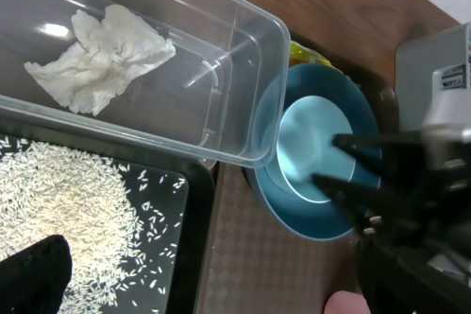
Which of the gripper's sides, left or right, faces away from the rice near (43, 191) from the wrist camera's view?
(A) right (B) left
A

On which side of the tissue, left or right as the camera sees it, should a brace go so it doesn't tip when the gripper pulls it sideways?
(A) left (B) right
B

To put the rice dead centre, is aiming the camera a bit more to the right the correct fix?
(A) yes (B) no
B

